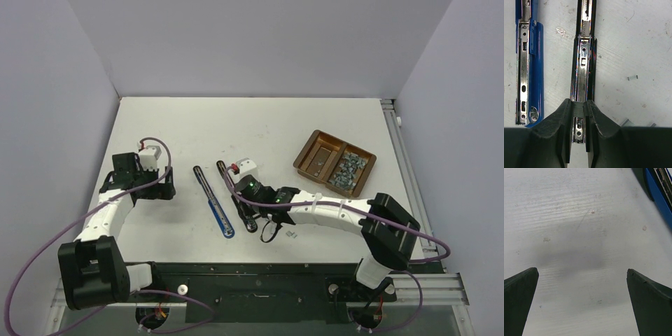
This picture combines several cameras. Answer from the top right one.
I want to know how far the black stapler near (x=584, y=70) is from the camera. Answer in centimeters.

Around 19.2 cm.

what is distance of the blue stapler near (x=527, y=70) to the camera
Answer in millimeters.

Approximately 194 mm.

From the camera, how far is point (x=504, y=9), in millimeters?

The camera is 217 mm from point (x=504, y=9).

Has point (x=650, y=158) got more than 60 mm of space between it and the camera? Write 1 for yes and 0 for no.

0

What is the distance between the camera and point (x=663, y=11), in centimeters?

Roughly 21.1 cm from the viewpoint.

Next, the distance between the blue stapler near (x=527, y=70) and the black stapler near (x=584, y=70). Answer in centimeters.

My estimate is 7.4 cm.

